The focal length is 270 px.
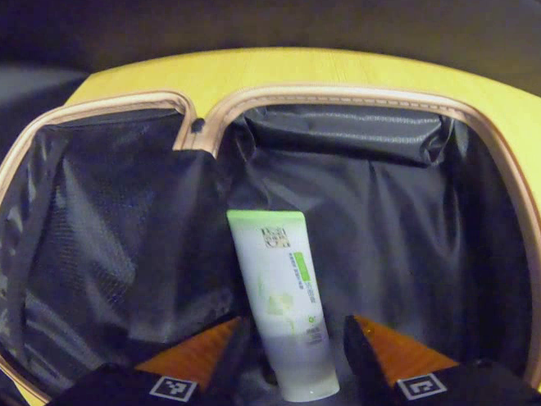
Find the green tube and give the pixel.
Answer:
(284,295)

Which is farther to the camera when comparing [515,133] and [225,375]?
[515,133]

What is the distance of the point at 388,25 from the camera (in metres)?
0.223

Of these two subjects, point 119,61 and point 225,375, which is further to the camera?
point 119,61

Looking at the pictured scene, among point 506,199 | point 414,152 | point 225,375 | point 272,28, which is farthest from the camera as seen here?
point 272,28

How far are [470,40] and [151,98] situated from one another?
1.272 feet

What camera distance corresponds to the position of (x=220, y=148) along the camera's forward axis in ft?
0.594

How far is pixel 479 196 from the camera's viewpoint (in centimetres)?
16.8

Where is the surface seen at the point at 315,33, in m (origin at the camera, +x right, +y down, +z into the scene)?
(0.048, -0.240, 0.263)

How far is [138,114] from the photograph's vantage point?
20.6 centimetres

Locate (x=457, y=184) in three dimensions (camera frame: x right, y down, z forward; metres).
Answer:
(0.164, -0.018, 0.192)

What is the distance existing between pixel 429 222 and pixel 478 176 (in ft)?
0.206

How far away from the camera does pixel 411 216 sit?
199 mm

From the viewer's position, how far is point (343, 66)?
0.936 ft

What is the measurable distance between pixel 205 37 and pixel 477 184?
1.176 feet

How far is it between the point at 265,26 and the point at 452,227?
32.3 cm

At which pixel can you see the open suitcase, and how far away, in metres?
(514, 173), 0.130 metres

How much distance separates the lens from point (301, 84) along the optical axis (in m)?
0.180

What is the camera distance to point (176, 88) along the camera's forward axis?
0.924 feet
